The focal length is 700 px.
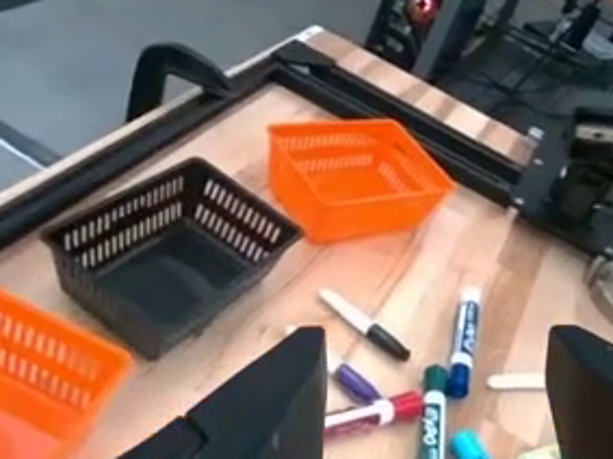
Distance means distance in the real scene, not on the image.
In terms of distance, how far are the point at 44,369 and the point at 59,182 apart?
18.6 centimetres

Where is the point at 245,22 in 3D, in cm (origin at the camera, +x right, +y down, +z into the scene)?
(-24.4, -86.2, 298.1)

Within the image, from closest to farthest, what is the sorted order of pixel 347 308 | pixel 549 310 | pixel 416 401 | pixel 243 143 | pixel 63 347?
pixel 63 347 → pixel 416 401 → pixel 347 308 → pixel 549 310 → pixel 243 143

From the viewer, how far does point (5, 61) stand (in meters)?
2.292

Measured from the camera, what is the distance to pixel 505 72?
2818mm

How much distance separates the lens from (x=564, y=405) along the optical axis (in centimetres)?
9.6

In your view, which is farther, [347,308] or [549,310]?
[549,310]

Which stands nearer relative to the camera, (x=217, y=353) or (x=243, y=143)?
(x=217, y=353)

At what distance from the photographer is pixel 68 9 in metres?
2.652

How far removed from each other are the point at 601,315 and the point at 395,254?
217 mm

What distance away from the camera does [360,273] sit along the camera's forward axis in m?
0.611

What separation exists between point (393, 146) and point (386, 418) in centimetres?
32.3

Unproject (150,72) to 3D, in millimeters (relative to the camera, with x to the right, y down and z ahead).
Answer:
(-157, -160, 738)

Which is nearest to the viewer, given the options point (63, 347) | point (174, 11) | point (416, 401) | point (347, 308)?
point (63, 347)

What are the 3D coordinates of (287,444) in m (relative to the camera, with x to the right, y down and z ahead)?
(-0.002, 0.024, 0.078)

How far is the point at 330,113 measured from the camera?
808mm

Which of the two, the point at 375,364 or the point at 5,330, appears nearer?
the point at 5,330

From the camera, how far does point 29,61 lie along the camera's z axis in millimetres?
2332

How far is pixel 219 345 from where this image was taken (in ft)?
1.677

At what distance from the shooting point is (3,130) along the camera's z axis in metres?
2.031

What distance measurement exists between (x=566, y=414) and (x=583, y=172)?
668 mm

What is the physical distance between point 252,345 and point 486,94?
229.5 cm

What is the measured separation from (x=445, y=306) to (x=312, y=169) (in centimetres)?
19.1
